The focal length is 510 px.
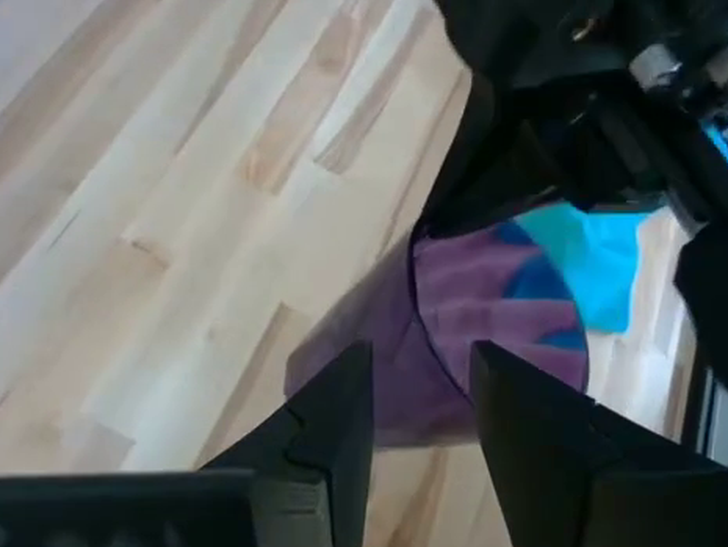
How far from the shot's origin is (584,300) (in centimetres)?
49.0

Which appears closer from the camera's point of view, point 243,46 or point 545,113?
point 545,113

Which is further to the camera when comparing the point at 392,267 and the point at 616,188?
the point at 392,267

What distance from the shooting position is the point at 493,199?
0.18m

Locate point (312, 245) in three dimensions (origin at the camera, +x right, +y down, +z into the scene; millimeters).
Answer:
(-44, -24, 440)

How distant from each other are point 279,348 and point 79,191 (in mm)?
195

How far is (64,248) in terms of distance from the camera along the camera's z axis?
384 millimetres

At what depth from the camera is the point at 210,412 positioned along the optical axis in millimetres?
381

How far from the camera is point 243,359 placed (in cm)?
39.8

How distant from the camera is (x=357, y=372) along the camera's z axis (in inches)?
3.44

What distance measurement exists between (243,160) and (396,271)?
30.1 centimetres

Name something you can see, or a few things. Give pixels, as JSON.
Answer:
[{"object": "tumbler", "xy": [490, 333]}]

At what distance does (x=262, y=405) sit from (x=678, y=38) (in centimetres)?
35.4

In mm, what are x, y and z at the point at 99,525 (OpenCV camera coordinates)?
(-18, 17, 36)

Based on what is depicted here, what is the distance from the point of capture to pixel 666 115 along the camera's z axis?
13.1 cm

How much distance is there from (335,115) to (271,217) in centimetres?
12.3

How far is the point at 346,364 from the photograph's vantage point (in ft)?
0.30

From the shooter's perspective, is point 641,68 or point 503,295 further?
point 503,295
